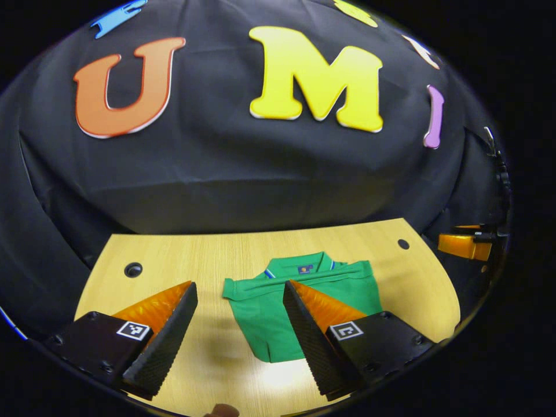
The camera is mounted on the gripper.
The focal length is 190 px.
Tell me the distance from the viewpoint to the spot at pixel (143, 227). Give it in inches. Estimated at 17.5 inches.
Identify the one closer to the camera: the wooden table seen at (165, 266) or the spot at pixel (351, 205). the wooden table seen at (165, 266)
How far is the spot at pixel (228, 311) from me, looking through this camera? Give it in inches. 12.2 inches or so.
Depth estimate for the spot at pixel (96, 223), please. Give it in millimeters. Close to 355 millimeters.
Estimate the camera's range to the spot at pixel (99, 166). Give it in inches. 11.5 inches, roughly.
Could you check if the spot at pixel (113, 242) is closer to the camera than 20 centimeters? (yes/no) no
